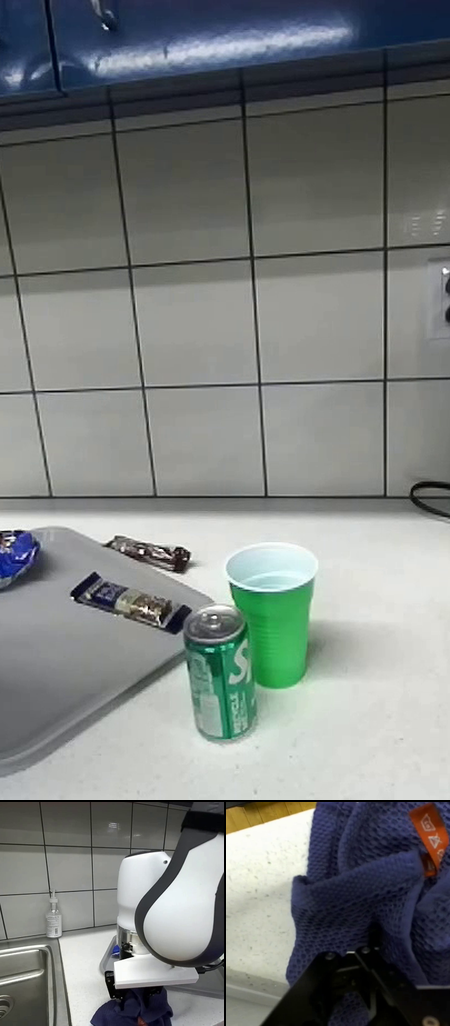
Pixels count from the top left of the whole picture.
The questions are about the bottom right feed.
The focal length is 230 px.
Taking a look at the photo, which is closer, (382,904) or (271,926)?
(382,904)

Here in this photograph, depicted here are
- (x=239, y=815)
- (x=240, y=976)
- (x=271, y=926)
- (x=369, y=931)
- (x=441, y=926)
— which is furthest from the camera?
(x=239, y=815)

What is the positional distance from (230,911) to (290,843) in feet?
0.235

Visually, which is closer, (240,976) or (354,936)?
(354,936)

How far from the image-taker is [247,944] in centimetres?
19.6

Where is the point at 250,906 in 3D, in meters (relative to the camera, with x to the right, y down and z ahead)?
(-0.064, -0.006, 0.181)

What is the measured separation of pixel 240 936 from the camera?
194 mm

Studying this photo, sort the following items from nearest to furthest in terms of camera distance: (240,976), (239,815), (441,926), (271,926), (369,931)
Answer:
(441,926)
(369,931)
(271,926)
(240,976)
(239,815)

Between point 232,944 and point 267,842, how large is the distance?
0.089 meters

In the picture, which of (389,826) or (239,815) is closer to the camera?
(389,826)

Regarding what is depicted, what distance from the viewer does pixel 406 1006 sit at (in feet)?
0.240

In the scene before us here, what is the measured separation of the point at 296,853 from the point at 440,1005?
128 millimetres

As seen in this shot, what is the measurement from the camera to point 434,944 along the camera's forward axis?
0.414 ft

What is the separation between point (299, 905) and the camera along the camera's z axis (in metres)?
0.144

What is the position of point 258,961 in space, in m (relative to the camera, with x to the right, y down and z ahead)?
(-0.064, 0.039, 0.201)

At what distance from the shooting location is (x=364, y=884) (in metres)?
0.133

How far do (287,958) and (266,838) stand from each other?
0.094m

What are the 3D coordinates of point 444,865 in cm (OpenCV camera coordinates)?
(7.1, -3.2, 14.3)

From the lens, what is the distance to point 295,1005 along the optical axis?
8.8cm

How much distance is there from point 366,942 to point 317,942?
3.3 cm

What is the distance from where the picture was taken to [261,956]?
7.81 inches

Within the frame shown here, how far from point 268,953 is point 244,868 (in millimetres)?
69

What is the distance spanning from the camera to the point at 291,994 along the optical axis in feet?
0.308
